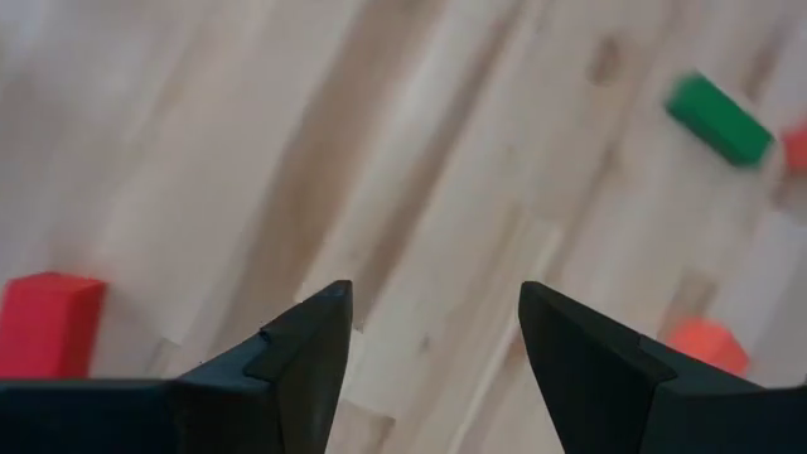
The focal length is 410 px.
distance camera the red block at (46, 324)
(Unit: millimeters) The camera is 180 millimeters from the red block at (46, 324).
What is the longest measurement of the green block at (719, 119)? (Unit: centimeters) Roughly 7.9 centimeters at its longest.
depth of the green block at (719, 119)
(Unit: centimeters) It's 26.1 centimeters away.
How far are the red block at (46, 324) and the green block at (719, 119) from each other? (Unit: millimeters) Estimated: 389 millimeters.
